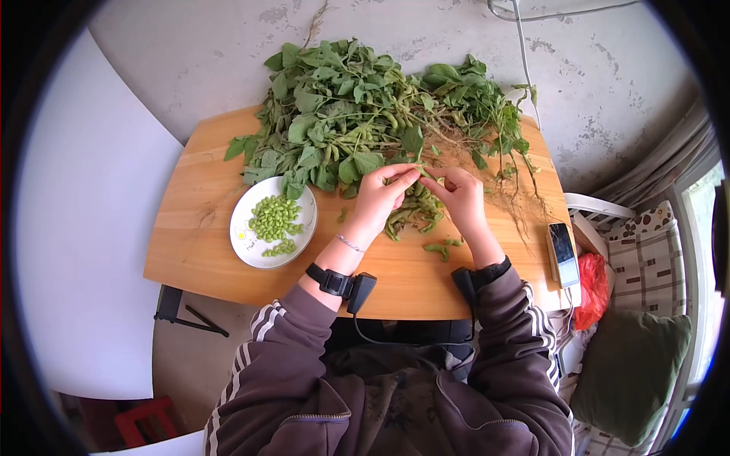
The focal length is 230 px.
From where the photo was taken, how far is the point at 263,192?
47.1 centimetres

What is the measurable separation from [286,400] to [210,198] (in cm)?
51.6

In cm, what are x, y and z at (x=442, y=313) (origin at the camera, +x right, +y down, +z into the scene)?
(12.6, 13.9, 40.9)

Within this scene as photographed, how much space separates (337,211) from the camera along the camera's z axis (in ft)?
1.551

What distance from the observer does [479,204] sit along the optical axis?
0.340 meters

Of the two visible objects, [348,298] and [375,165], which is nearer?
[348,298]

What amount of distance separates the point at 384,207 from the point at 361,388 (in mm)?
276

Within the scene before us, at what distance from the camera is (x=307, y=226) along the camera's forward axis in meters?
0.447

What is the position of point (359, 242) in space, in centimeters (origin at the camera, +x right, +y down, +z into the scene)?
(-2.4, 0.6, 36.8)

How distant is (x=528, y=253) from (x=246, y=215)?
622 mm

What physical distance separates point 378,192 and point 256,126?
48.2 cm

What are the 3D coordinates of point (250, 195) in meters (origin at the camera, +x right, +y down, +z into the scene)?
(-0.275, -0.095, 0.459)

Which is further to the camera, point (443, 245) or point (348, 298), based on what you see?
point (443, 245)

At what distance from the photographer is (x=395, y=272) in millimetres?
436

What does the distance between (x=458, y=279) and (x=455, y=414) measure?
0.734 ft

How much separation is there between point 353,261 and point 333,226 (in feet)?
0.376

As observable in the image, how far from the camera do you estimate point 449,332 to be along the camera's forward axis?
531mm

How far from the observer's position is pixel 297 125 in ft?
1.384

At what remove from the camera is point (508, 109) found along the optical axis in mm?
443

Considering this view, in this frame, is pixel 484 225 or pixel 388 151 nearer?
pixel 484 225

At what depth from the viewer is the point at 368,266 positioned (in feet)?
1.456
